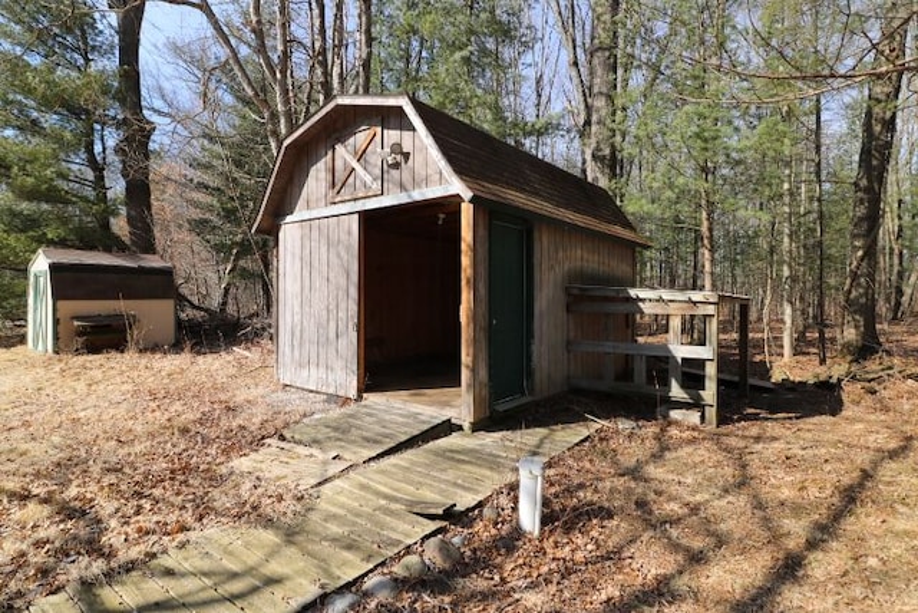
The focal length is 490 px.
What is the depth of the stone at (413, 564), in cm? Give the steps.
Opposite edges: (394, 568), (427, 568)
Physical size ≈ 21.6 cm
Size in pixels = 427 − 394 = 33 px
Distance = focal length × physical size ÷ size in pixels = 490 × 21.6 ÷ 33 = 320.7 cm
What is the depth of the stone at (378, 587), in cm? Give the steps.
Opposite edges: (362, 587), (398, 587)
Physical size ≈ 22.3 cm
Size in pixels = 398 − 362 = 36 px
Distance = focal length × physical size ÷ size in pixels = 490 × 22.3 ÷ 36 = 303.5 cm
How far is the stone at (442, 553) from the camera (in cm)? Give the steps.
Opposite edges: (426, 540), (456, 565)
Physical size ≈ 26.7 cm
Size in pixels = √((456 − 426)² + (565 − 540)²) = 39 px
Distance = focal length × physical size ÷ size in pixels = 490 × 26.7 ÷ 39 = 335.5 cm
